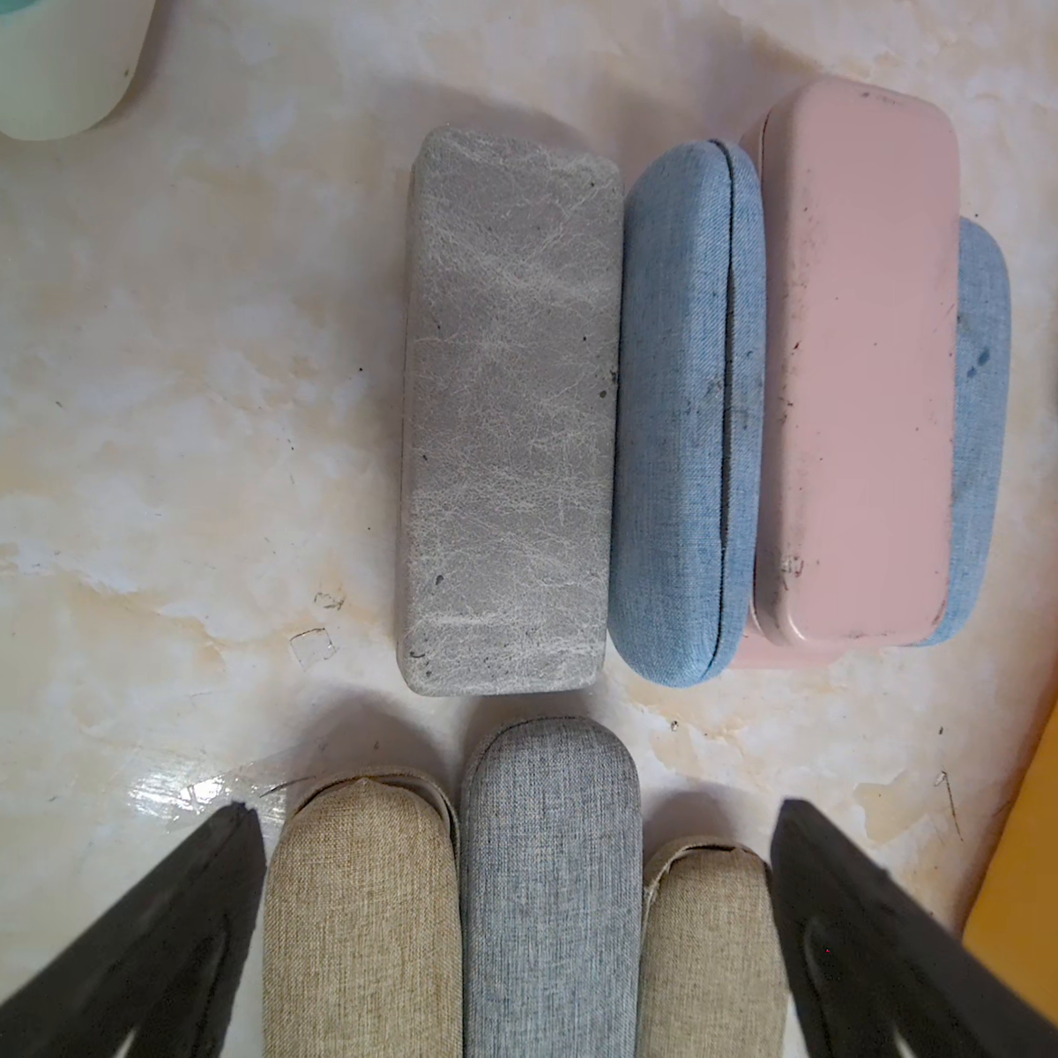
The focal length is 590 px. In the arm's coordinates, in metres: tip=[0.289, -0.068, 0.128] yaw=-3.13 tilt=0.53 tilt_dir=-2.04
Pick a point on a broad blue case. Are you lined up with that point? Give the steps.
Broad blue case: at (690, 343)
Where the gripper would land: (432, 696)
Error right in the picture ≈ 0.069 m
Error up in the picture ≈ 0.094 m
Picture right, in the arm's axes = (cos(yaw), sin(yaw)) = (cos(-3.13), sin(-3.13)) = (-1.000, -0.012)
Picture up, in the arm's axes = (-sin(yaw), cos(yaw)) = (0.012, -1.000)
Move = error right × picture right + error up × picture up = 0.069 × (-1.000, -0.012) + 0.094 × (0.012, -1.000) = (-0.068, -0.095) m
Target = tip + move = (0.289, -0.068) + (-0.068, -0.095) = (0.221, -0.163) m
Distance to move = √((-0.068)² + (-0.095)²) = 0.117 m
Lined up (within 0.02 m)? 0.117 ≥ 0.02, so no
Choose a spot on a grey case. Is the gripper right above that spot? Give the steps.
Grey case: at (514, 240)
Where the gripper would land: (432, 696)
Error right in the picture ≈ 0.025 m
Error up in the picture ≈ 0.126 m
Picture right, in the arm's axes = (cos(yaw), sin(yaw)) = (cos(-3.13), sin(-3.13)) = (-1.000, -0.012)
Picture up, in the arm's axes = (-sin(yaw), cos(yaw)) = (0.012, -1.000)
Move = error right × picture right + error up × picture up = 0.025 × (-1.000, -0.012) + 0.126 × (0.012, -1.000) = (-0.023, -0.126) m
Target = tip + move = (0.289, -0.068) + (-0.023, -0.126) = (0.266, -0.194) m
Distance to move = √((-0.023)² + (-0.126)²) = 0.128 m
Lined up (within 0.02 m)? 0.128 ≥ 0.02, so no
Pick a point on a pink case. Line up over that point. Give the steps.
Pink case: at (855, 148)
Where the gripper would land: (432, 696)
Error right in the picture ≈ 0.122 m
Error up in the picture ≈ 0.150 m
Picture right, in the arm's axes = (cos(yaw), sin(yaw)) = (cos(-3.13), sin(-3.13)) = (-1.000, -0.012)
Picture up, in the arm's axes = (-sin(yaw), cos(yaw)) = (0.012, -1.000)
Move = error right × picture right + error up × picture up = 0.122 × (-1.000, -0.012) + 0.150 × (0.012, -1.000) = (-0.120, -0.151) m
Target = tip + move = (0.289, -0.068) + (-0.120, -0.151) = (0.169, -0.219) m
Distance to move = √((-0.120)² + (-0.151)²) = 0.193 m
Lined up already (within 0.02 m)? 0.193 ≥ 0.02, so no
